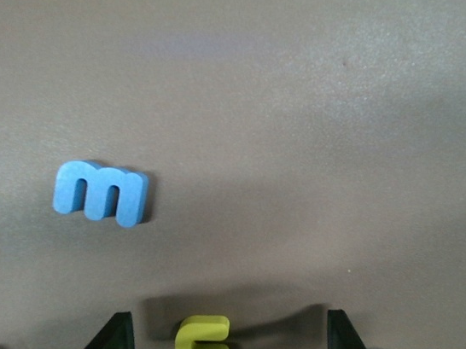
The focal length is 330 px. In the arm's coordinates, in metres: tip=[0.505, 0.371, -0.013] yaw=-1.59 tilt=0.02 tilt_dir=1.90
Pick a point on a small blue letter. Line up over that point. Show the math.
Small blue letter: pixel (75, 174)
Spot straight below the gripper: (231, 315)
Gap right in the picture ~ -0.063 m
Gap up in the picture ~ 0.072 m
Picture right, in the arm's axes = (cos(yaw), sin(yaw)) = (cos(-1.59), sin(-1.59)) = (-0.019, -1.000)
Picture up, in the arm's axes = (-sin(yaw), cos(yaw)) = (1.000, -0.019)
Move = gap right * picture right + gap up * picture up = -0.063 * (-0.019, -1.000) + 0.072 * (1.000, -0.019) = (0.073, 0.062) m
Goal = tip + move = (0.505, 0.371) + (0.073, 0.062) = (0.578, 0.433) m
Distance to move = sqrt(0.073**2 + 0.062**2) = 0.096 m
Lined up already (within 0.02 m)? 0.096 >= 0.02, so no
